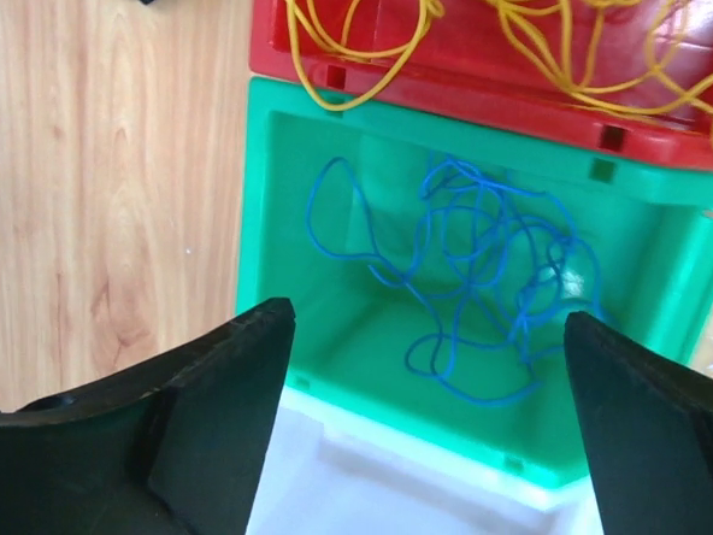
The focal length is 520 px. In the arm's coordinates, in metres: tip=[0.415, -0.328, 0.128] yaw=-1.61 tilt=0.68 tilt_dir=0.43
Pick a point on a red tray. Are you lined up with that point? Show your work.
Red tray: pixel (478, 86)
Spot straight below the gripper: (509, 233)
Error right in the picture ≈ 0.002 m
Error up in the picture ≈ 0.064 m
Picture right, in the arm's axes = (cos(yaw), sin(yaw)) = (cos(-1.61), sin(-1.61)) = (-0.039, -0.999)
Picture up, in the arm's axes = (-sin(yaw), cos(yaw)) = (0.999, -0.039)
Move = error right * picture right + error up * picture up = 0.002 * (-0.039, -0.999) + 0.064 * (0.999, -0.039) = (0.064, -0.004) m
Goal = tip + move = (0.415, -0.328) + (0.064, -0.004) = (0.479, -0.332) m
Distance to move = sqrt(0.064^2 + (-0.004)^2) = 0.064 m
Lined up (within 0.02 m)? 0.064 >= 0.02, so no
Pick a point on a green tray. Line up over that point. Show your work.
Green tray: pixel (663, 218)
Spot straight below the gripper: (509, 233)
Error right in the picture ≈ 0.065 m
Error up in the picture ≈ 0.015 m
Picture right, in the arm's axes = (cos(yaw), sin(yaw)) = (cos(-1.61), sin(-1.61)) = (-0.039, -0.999)
Picture up, in the arm's axes = (-sin(yaw), cos(yaw)) = (0.999, -0.039)
Move = error right * picture right + error up * picture up = 0.065 * (-0.039, -0.999) + 0.015 * (0.999, -0.039) = (0.012, -0.066) m
Goal = tip + move = (0.415, -0.328) + (0.012, -0.066) = (0.427, -0.394) m
Distance to move = sqrt(0.012^2 + (-0.066)^2) = 0.067 m
Lined up before the move (within 0.02 m)? 0.067 >= 0.02, so no
